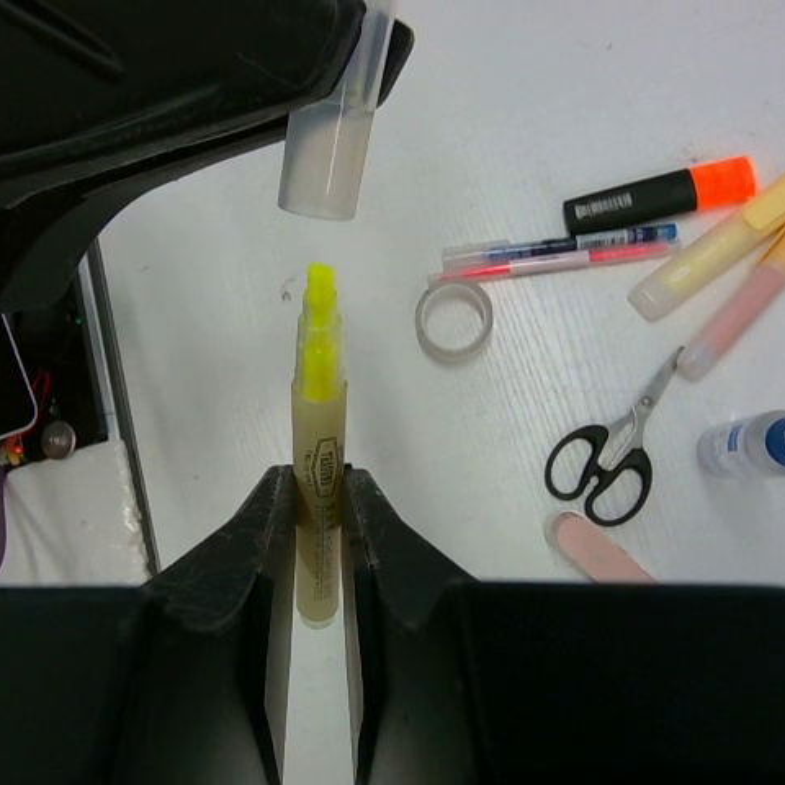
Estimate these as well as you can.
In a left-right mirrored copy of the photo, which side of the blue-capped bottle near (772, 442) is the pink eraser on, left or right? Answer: Right
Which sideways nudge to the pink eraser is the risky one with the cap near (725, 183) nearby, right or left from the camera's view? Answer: Right
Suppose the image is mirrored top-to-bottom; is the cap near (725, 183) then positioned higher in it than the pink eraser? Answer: No
